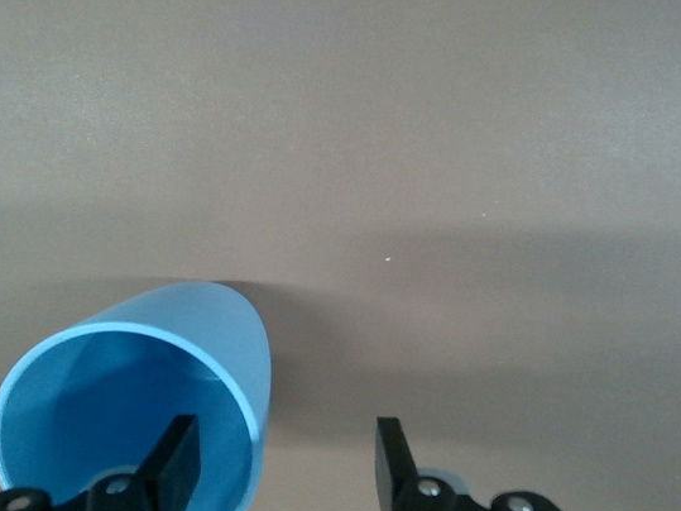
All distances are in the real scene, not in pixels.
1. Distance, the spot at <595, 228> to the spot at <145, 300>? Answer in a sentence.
In the real scene, the spot at <595, 228> and the spot at <145, 300> are separated by 201 mm, point to point.
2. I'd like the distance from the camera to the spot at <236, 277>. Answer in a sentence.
The distance from the camera to the spot at <236, 277> comes out to 236 mm.
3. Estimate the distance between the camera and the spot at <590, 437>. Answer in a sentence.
The estimated depth of the spot at <590, 437> from the camera is 250 mm.
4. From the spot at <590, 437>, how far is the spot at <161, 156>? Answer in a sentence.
Taking depth into account, the spot at <590, 437> and the spot at <161, 156> are 254 mm apart.
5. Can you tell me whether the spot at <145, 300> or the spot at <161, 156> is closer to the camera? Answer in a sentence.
Checking the spot at <145, 300> against the spot at <161, 156>, the one with less depth is the spot at <145, 300>.
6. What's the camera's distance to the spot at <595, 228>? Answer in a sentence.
The z-distance from the camera to the spot at <595, 228> is 233 mm.
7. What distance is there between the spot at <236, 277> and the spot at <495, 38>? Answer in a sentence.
Measured in 3D, the distance from the spot at <236, 277> to the spot at <495, 38> is 160 mm.
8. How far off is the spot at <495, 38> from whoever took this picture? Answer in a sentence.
The spot at <495, 38> is at a depth of 218 mm.
